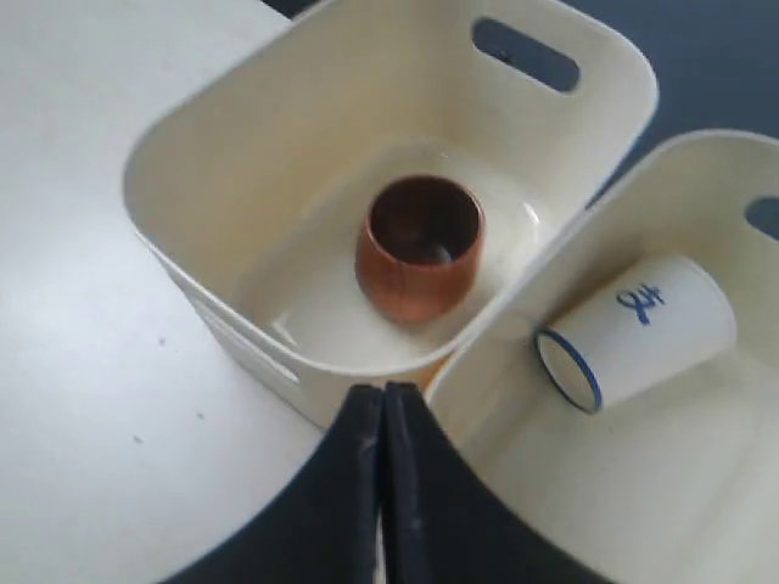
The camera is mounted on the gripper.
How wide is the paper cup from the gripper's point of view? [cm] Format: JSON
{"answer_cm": 5.9}

